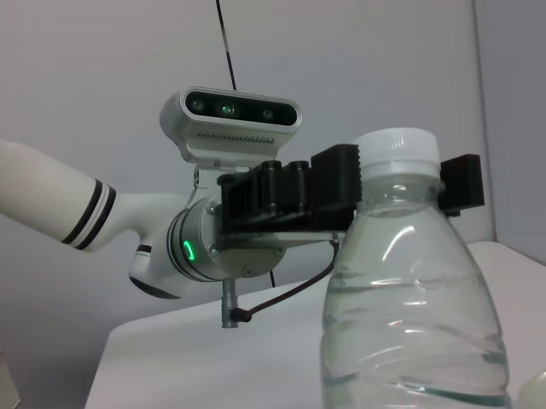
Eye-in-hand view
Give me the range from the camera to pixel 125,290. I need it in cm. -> Around 76.9 cm.
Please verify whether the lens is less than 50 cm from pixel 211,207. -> Yes
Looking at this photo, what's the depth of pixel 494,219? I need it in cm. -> Roughly 81.2 cm from the viewpoint.
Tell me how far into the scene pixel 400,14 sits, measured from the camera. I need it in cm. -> The camera is 73.2 cm from pixel 400,14.
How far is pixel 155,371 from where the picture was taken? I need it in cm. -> Estimated at 60.6 cm.
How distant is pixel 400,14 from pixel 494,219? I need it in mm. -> 344 mm or so.
